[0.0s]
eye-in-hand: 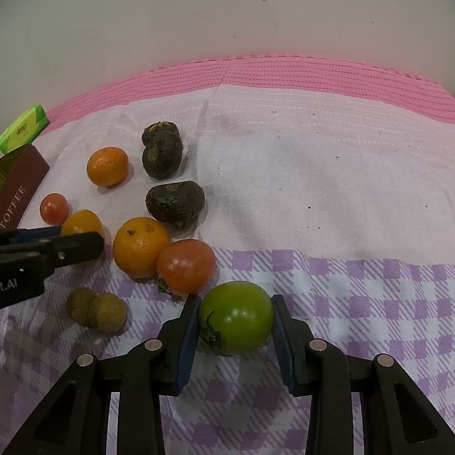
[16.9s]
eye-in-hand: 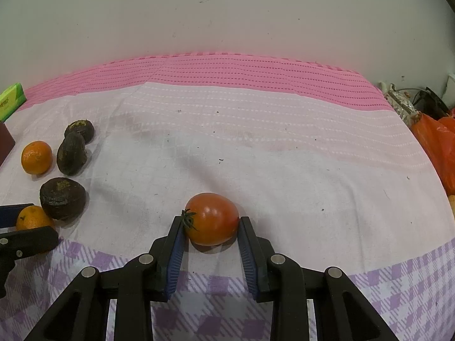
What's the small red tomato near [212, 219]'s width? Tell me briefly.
Just about 3 cm.

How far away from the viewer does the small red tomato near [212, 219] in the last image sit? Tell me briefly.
It's roughly 10 cm from the lens.

